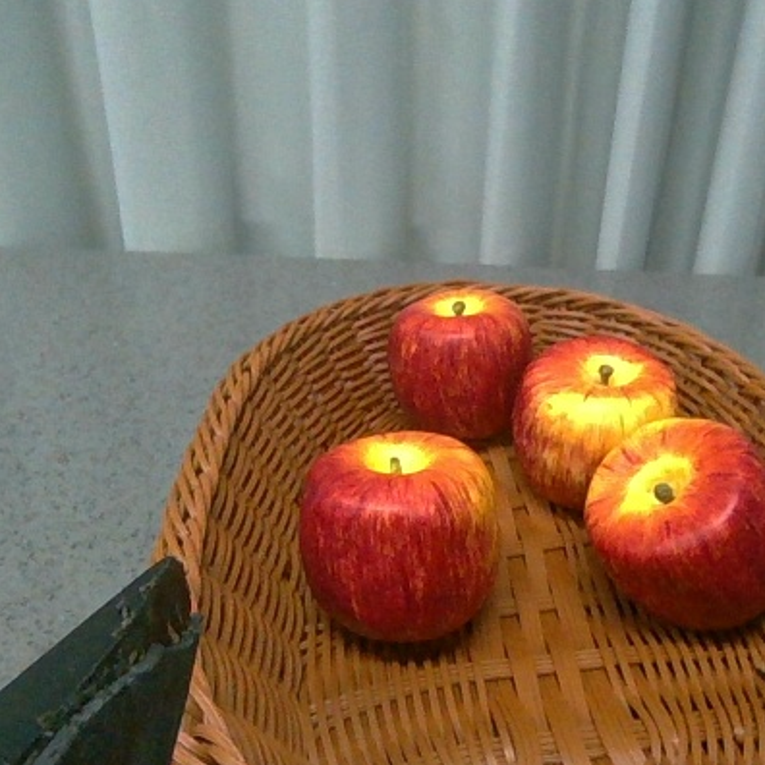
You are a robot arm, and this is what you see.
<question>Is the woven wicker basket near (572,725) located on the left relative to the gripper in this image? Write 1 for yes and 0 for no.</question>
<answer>0</answer>
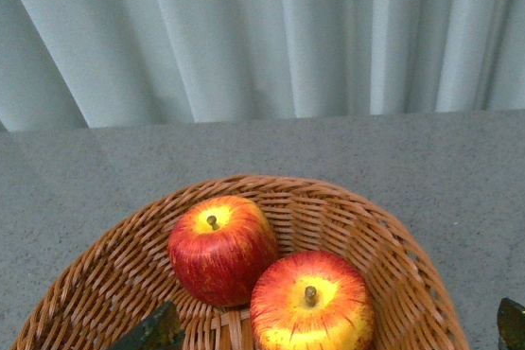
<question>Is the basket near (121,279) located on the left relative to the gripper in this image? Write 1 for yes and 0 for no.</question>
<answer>1</answer>
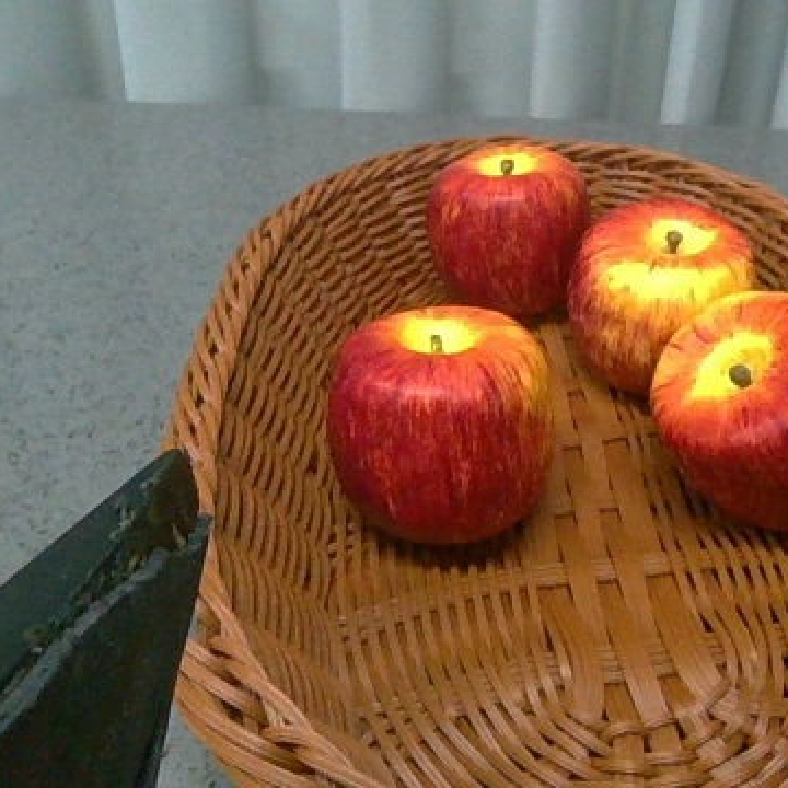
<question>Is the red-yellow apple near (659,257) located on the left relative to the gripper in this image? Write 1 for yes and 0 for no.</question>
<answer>0</answer>
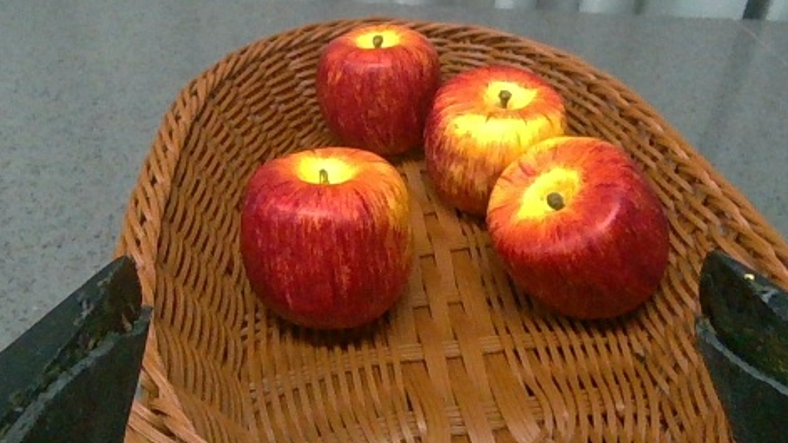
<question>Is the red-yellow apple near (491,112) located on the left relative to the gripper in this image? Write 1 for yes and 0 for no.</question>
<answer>0</answer>
